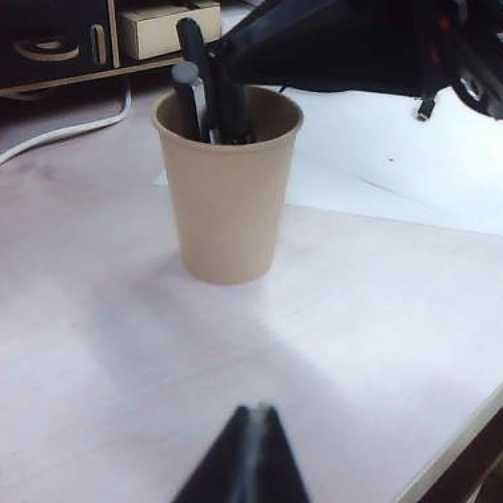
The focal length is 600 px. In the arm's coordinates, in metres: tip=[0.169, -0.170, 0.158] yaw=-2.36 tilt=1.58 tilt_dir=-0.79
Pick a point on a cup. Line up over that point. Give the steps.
Cup: at (228, 188)
Where the gripper would land: below the picture
Error right in the picture ≈ -0.030 m
Error up in the picture ≈ 0.194 m
Picture right, in the arm's axes = (cos(yaw), sin(yaw)) = (cos(-2.36), sin(-2.36)) = (-0.710, -0.704)
Picture up, in the arm's axes = (-sin(yaw), cos(yaw)) = (0.704, -0.710)
Move = error right × picture right + error up × picture up = -0.030 × (-0.710, -0.704) + 0.194 × (0.704, -0.710) = (0.158, -0.117) m
New position = tip + move = (0.169, -0.170) + (0.158, -0.117) = (0.327, -0.287) m
Distance to move = √(0.158² + (-0.117)²) = 0.197 m
Already lined up (within 0.02 m)? 0.197 ≥ 0.02, so no
